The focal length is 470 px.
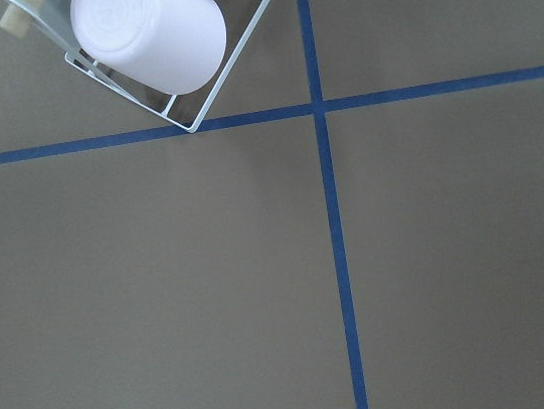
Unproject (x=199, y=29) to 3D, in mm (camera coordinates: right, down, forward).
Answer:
(-45, -108, 289)

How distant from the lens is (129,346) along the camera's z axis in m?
0.41

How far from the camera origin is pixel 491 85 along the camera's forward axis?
40.0 cm

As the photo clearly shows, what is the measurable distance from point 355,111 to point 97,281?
0.27 meters

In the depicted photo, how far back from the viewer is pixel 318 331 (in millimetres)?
399

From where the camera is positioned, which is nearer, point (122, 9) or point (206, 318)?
point (122, 9)

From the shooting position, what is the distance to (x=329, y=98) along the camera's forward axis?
1.334 ft

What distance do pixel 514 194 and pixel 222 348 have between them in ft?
0.91

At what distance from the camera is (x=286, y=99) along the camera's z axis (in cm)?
40.9

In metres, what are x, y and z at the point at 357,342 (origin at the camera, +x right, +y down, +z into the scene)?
(0.072, 0.116, 0.397)

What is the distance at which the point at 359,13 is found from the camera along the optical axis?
40.8 centimetres

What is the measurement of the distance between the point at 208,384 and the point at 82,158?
9.01 inches

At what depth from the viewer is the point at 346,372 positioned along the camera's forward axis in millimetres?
396

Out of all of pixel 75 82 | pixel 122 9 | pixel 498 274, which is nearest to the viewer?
pixel 122 9

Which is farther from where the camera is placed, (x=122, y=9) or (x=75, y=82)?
(x=75, y=82)

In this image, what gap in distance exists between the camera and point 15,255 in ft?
1.36

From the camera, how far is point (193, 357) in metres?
0.40

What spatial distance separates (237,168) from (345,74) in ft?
0.40

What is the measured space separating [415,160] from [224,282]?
0.19 metres

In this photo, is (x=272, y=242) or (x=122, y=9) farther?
(x=272, y=242)

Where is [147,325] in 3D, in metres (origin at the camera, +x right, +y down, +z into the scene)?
(-0.110, 0.107, 0.407)

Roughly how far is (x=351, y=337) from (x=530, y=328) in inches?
5.71

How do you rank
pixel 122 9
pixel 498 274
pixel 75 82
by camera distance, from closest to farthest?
pixel 122 9, pixel 498 274, pixel 75 82
